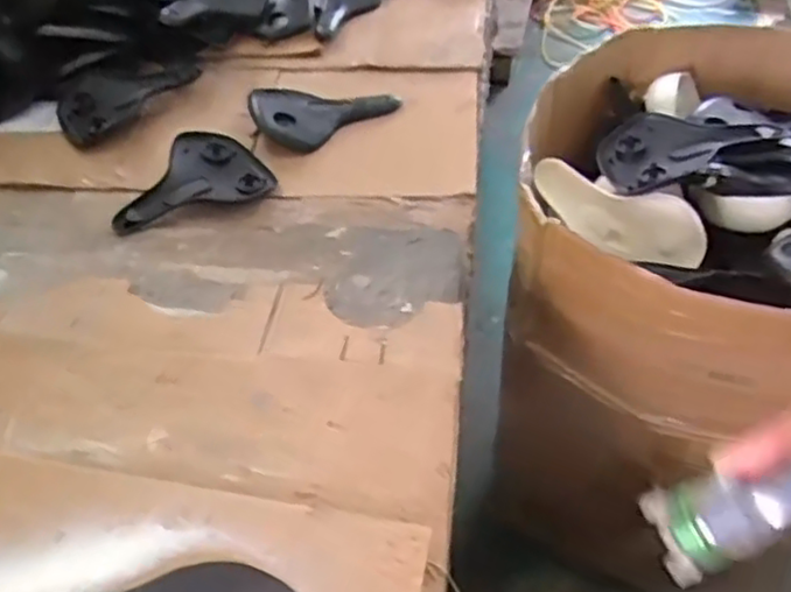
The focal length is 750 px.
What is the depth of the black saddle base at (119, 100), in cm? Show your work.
Opposite edges: (69, 142), (195, 61)
True span ≈ 25.9 cm
Span in the image = √((195 - 69)² + (142 - 61)²) = 150 px
Distance = focal length × true span / span in the image = 750 × 25.9 / 150 = 129.5 cm
